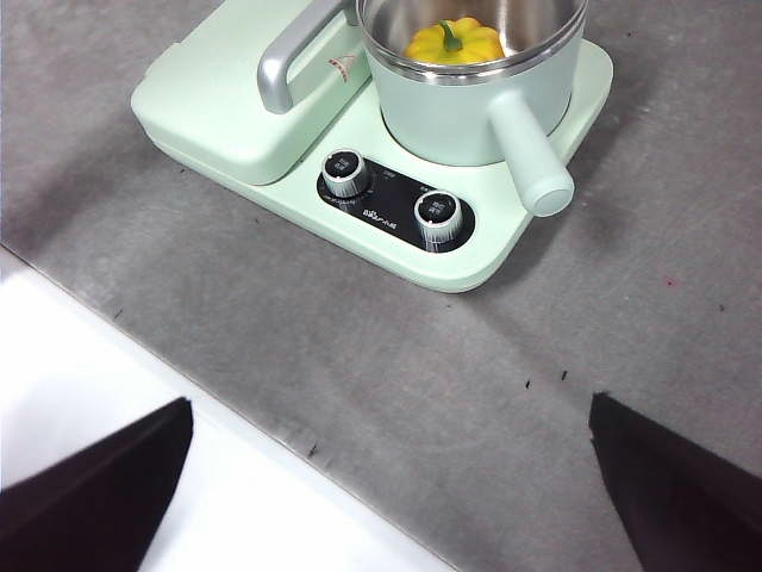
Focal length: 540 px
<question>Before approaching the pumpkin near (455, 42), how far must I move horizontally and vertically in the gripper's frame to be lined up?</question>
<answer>To line the gripper up with the pumpkin near (455, 42) in its own frame, it should move 47 mm to the right and 95 mm up.</answer>
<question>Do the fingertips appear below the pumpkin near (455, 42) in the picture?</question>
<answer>Yes.</answer>
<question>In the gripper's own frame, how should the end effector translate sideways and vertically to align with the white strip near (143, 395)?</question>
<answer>To center the white strip near (143, 395) on the tool axis, the gripper moves 196 mm to the left and 164 mm down.</answer>
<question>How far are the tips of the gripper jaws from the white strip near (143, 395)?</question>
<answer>The gap from the gripper tips to the white strip near (143, 395) is around 366 mm.</answer>
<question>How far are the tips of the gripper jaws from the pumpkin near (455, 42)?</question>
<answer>The gap from the gripper tips to the pumpkin near (455, 42) is around 346 mm.</answer>
